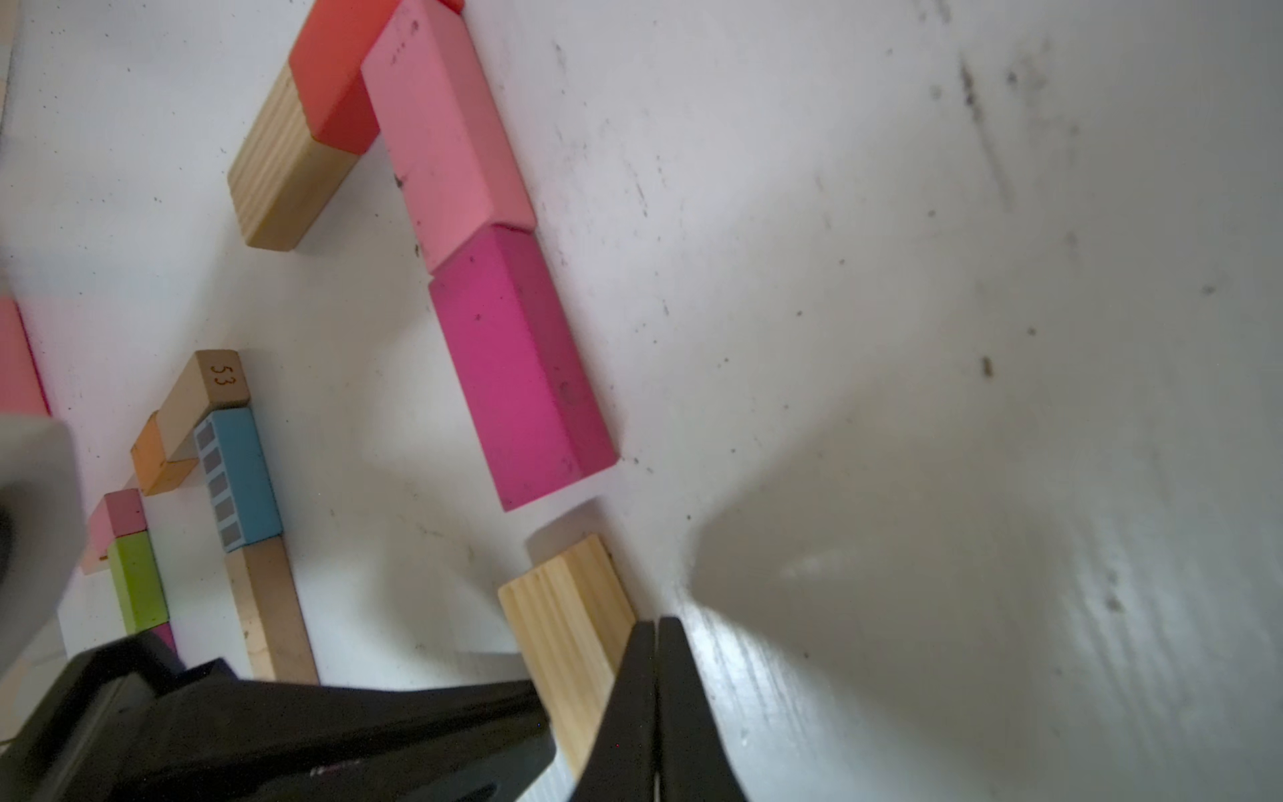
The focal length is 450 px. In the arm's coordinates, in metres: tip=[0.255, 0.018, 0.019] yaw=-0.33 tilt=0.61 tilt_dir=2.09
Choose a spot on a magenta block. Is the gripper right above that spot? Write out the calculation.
Magenta block: at (520, 368)
Where the gripper would land: (689, 603)
Gap right in the picture ≈ -0.035 m
Gap up in the picture ≈ 0.055 m
Picture right, in the arm's axes = (cos(yaw), sin(yaw)) = (cos(-0.33), sin(-0.33)) = (0.946, -0.324)
Picture up, in the arm's axes = (-sin(yaw), cos(yaw)) = (0.324, 0.946)
Move = gap right · picture right + gap up · picture up = -0.035 · (0.946, -0.324) + 0.055 · (0.324, 0.946) = (-0.015, 0.063) m
Goal = tip + move = (0.255, 0.018) + (-0.015, 0.063) = (0.240, 0.081) m
Distance to move = √((-0.015)² + 0.063²) = 0.065 m
Lined up (within 0.02 m)? 0.065 ≥ 0.02, so no
